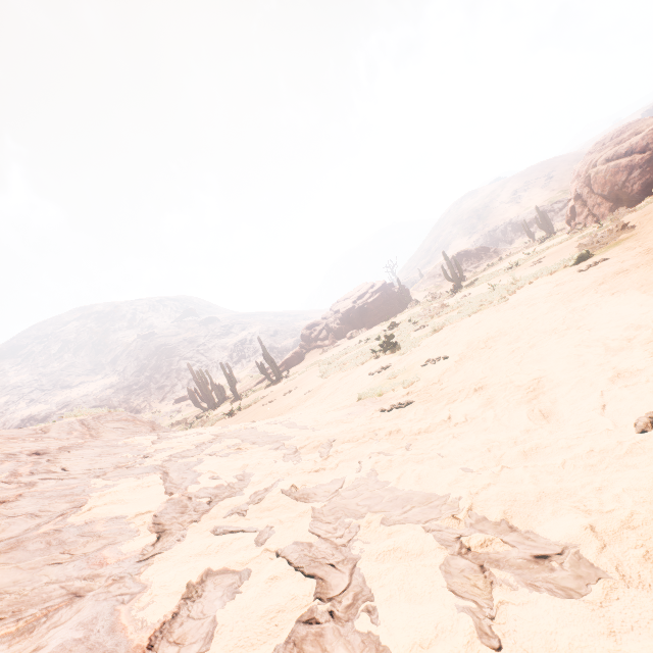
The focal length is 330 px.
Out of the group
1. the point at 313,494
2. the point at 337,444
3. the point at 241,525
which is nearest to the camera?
the point at 241,525

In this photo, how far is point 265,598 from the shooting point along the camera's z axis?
3.49ft

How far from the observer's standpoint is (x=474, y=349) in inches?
242

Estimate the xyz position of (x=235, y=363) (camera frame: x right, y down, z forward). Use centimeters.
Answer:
(-1837, 749, 6569)

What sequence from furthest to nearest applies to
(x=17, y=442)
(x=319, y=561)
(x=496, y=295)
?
(x=496, y=295) → (x=17, y=442) → (x=319, y=561)

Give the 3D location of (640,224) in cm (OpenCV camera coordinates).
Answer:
(911, -295, 948)

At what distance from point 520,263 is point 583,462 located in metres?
19.4

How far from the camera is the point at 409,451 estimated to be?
2682 mm

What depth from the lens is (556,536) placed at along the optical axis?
4.07ft

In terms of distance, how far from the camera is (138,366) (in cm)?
7094

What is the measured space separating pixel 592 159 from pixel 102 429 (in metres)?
28.2

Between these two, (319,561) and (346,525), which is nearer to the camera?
(319,561)

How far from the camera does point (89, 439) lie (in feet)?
16.5

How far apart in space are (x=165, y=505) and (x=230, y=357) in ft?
223

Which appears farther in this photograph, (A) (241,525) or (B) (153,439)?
(B) (153,439)

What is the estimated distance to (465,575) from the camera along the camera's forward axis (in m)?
1.08

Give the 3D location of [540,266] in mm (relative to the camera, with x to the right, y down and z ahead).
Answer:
(8450, -2359, 12906)

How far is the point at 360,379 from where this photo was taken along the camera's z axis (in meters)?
9.03

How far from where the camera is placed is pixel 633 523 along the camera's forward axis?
48.6 inches

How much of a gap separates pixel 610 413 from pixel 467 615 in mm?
2253

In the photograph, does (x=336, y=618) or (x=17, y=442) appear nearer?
(x=336, y=618)

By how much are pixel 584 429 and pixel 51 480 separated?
3875 millimetres

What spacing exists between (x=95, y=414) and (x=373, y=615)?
842 centimetres
